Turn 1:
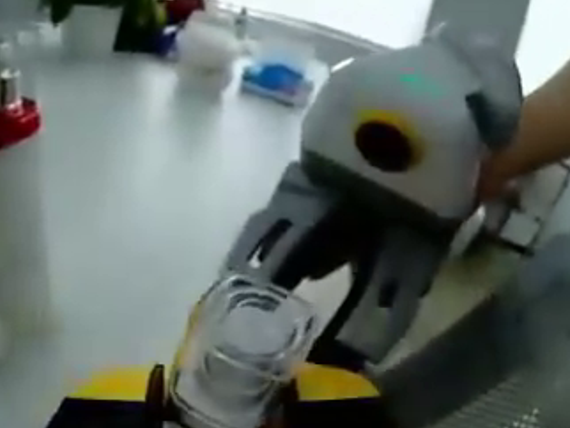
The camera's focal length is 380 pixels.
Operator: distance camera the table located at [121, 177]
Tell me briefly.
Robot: That's 34.1 cm.
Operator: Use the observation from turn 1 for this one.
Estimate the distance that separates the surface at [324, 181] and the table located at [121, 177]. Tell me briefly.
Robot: About 24.6 cm, straight-line.
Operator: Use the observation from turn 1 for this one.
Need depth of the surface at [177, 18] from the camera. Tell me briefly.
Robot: 109.6 cm from the camera.
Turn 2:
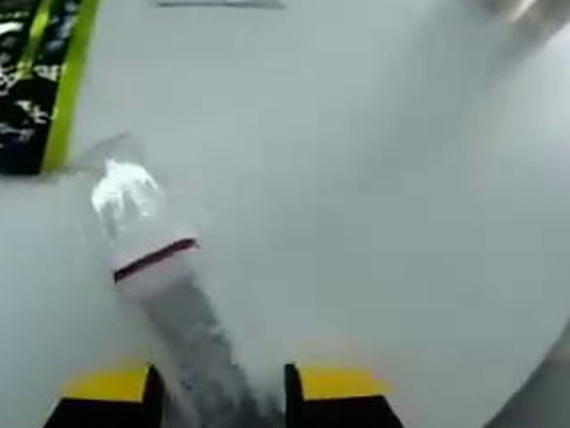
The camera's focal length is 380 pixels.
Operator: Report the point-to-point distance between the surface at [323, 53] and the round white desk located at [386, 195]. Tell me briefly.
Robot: Around 7.1 cm, point to point.
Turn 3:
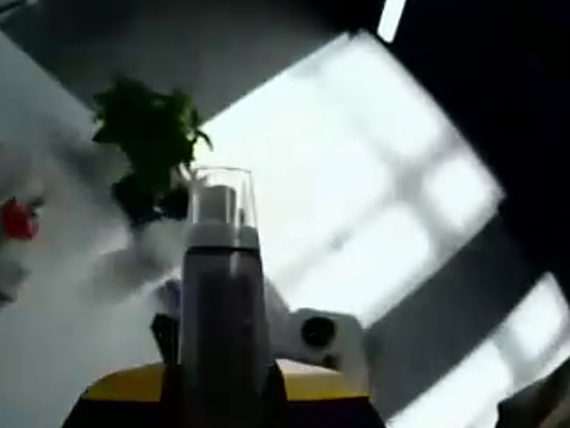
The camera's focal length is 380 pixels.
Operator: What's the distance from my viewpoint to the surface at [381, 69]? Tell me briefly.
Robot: 263.1 cm from the camera.
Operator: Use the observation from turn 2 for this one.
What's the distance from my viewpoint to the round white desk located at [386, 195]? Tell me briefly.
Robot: It's roughly 15.7 cm from the lens.
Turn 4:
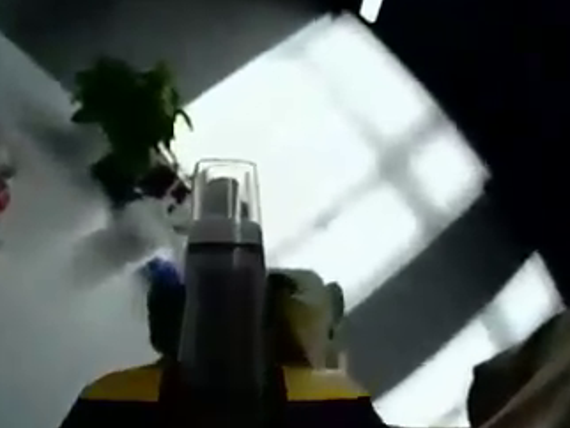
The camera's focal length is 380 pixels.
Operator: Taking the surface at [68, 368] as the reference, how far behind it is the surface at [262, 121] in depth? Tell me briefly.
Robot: Just about 211.1 cm.
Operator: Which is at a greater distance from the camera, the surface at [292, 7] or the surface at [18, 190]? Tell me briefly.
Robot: The surface at [292, 7] is further away.
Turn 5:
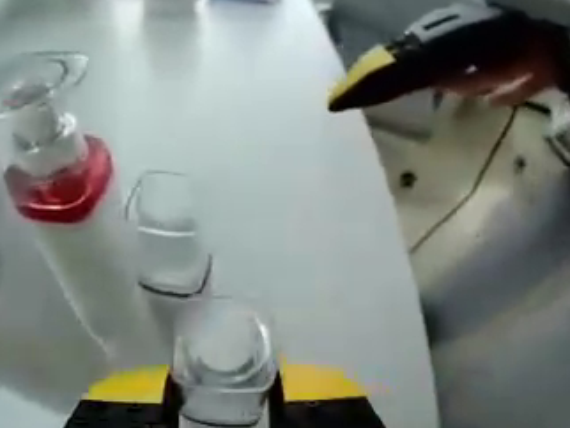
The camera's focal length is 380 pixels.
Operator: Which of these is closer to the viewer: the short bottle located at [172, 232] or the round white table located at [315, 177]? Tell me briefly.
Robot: The short bottle.
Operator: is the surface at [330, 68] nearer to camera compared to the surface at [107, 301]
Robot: No.
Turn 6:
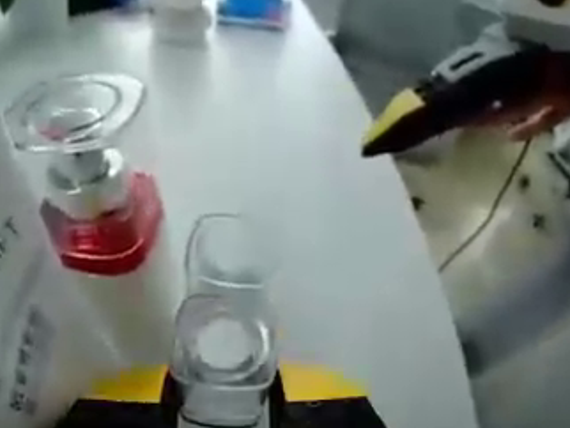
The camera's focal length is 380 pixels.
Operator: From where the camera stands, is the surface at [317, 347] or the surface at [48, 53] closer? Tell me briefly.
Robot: the surface at [317, 347]
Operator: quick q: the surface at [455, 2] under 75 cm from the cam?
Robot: No.
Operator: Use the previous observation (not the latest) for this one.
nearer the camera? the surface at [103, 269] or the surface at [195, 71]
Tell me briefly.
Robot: It's the surface at [103, 269].
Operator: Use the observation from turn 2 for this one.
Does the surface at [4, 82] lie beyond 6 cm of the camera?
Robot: Yes.
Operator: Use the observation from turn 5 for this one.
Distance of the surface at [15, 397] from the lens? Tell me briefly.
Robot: Estimated at 16.0 cm.
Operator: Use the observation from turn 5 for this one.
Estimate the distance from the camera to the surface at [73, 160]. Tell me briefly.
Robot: The camera is 11.5 cm from the surface at [73, 160].
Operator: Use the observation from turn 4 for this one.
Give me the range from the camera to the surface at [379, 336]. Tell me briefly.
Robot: It's 225.7 cm away.
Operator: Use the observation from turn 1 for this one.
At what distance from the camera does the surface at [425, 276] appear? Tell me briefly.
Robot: 15.5 cm.
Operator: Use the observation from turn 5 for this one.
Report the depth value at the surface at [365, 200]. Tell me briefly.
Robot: The depth is 32.2 cm.
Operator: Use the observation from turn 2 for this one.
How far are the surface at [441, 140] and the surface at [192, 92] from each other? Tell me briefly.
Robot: It's about 12.0 cm.
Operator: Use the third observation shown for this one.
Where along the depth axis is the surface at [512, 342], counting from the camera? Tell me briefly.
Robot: It's 217.7 cm away.
